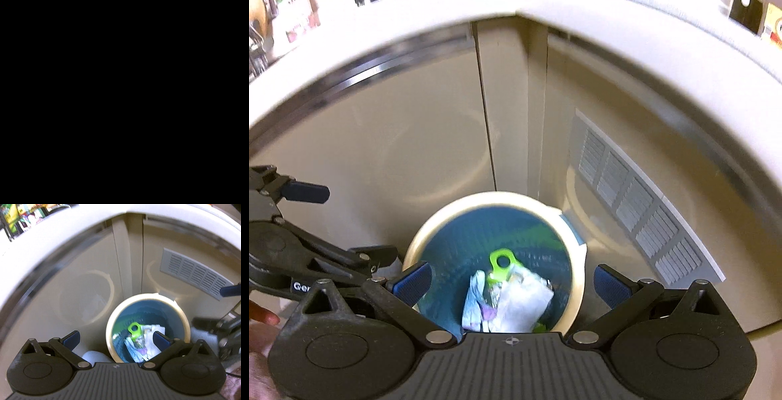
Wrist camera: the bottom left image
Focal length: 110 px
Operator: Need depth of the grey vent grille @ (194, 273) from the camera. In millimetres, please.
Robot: Depth: 256 millimetres.
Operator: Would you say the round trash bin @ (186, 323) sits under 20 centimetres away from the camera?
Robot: No.
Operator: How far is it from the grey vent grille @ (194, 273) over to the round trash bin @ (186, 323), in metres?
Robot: I'd say 0.173 metres.
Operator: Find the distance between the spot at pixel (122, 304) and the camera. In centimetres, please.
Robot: The depth is 39.4 centimetres.
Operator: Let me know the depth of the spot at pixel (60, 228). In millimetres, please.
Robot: Roughly 122 millimetres.
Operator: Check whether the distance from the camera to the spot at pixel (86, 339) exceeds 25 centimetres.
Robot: Yes.
